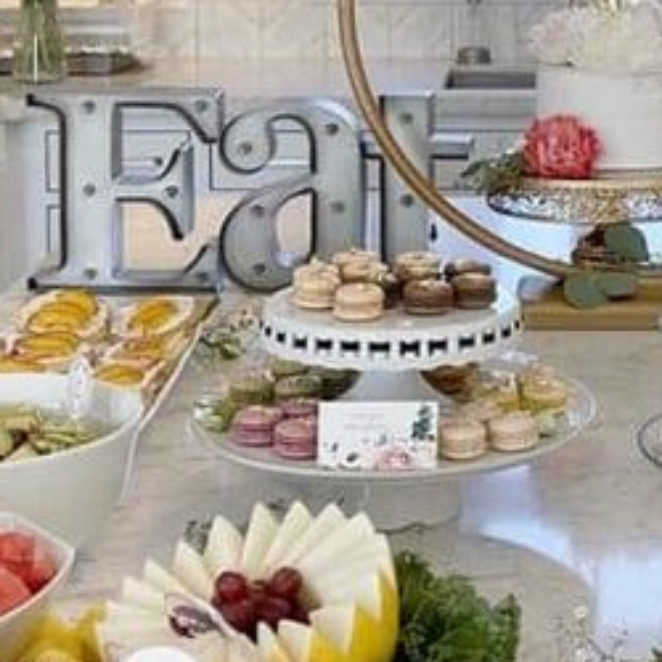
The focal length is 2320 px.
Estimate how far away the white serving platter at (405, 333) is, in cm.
210.0
